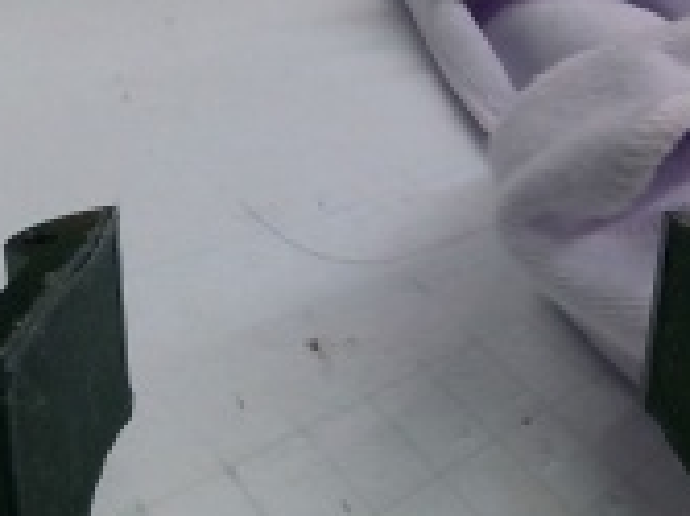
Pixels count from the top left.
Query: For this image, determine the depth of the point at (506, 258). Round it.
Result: I'd say 26cm.
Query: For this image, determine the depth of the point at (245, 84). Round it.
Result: I'd say 30cm.
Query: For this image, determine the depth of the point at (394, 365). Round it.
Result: I'd say 21cm.
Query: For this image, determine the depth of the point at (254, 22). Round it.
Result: I'd say 34cm.
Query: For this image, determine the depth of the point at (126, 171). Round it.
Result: I'd say 24cm.
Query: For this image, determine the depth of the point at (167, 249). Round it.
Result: I'd say 22cm.
